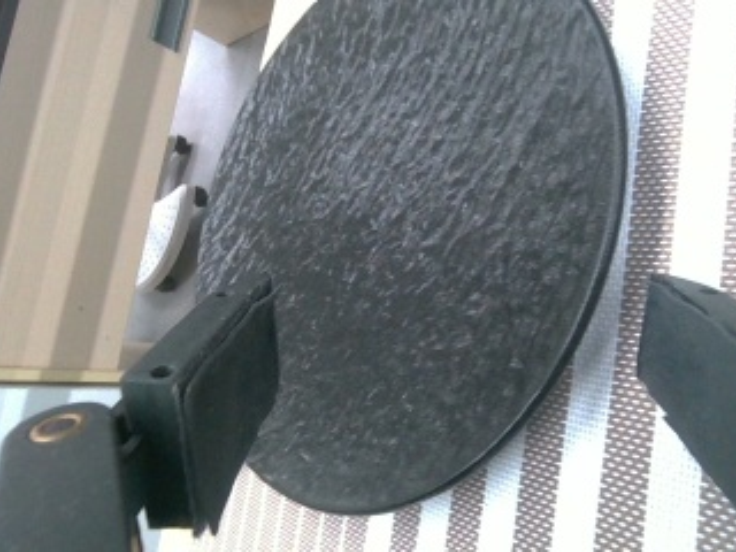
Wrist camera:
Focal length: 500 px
the surface at (56, 203) to the surface at (171, 169) straight line (cm): 96.2
the surface at (56, 203) farther than the surface at (707, 242) by (cm): 98.3
the surface at (148, 100) depth (from camera) (cm): 120.7
the surface at (171, 169) or the surface at (369, 288) nearer camera: surface at (369, 288)
the surface at (118, 286) camera range (cm): 119.2
